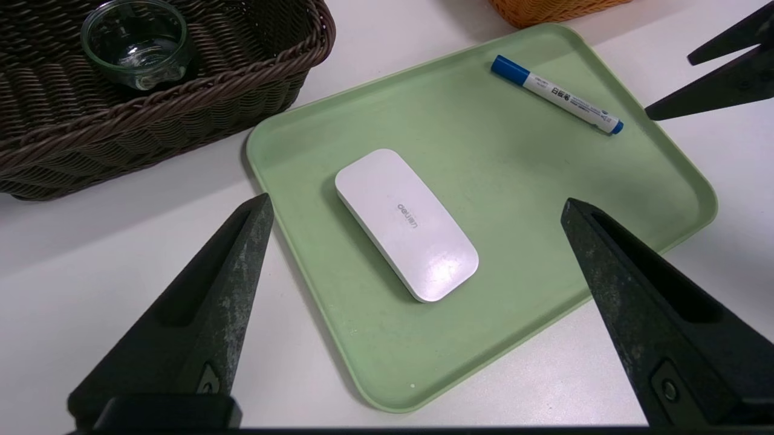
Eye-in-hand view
Is it a mistake to try to cover the white case at pixel (x=418, y=236) with a cloth cut exactly to the outline of the green tray at pixel (x=506, y=156)?
no
If both were equally far from the lens, would the green tray at pixel (x=506, y=156) block less of the view behind it than the white case at pixel (x=418, y=236)?
no
